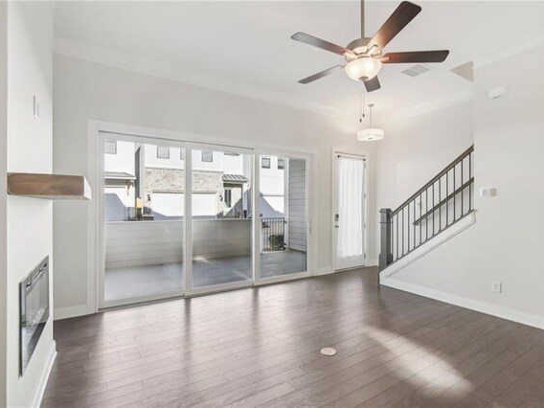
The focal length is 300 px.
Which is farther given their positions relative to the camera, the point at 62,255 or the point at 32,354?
the point at 62,255

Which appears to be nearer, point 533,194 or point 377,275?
point 533,194

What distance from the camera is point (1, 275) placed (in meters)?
1.47

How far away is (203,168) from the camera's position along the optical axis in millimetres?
4775

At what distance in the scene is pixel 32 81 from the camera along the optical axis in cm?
197

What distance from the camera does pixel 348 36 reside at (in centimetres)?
348

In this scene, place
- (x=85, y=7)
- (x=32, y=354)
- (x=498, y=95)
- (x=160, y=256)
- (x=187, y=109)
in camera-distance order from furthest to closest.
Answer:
(x=160, y=256)
(x=187, y=109)
(x=498, y=95)
(x=85, y=7)
(x=32, y=354)

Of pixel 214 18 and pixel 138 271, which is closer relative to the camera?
pixel 214 18

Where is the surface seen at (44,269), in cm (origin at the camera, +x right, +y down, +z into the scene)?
(-176, 51, 238)

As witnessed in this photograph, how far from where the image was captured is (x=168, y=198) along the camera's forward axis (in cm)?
466

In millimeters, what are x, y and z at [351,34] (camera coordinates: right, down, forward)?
(928, -1986, 3423)

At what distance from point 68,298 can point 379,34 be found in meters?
4.44

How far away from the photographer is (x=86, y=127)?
387 cm

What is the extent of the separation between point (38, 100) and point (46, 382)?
2143 mm

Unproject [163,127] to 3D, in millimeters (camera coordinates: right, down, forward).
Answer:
(-1562, -1100, 4363)

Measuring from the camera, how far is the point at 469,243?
155 inches

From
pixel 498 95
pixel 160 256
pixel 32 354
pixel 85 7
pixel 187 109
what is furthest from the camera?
pixel 160 256

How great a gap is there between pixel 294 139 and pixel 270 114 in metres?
0.64

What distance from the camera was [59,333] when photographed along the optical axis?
3.30m

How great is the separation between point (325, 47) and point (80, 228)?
355 cm

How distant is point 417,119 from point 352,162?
4.98 ft

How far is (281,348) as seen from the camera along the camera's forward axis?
2.90 meters

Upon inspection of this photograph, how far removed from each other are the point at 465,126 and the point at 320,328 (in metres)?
4.37
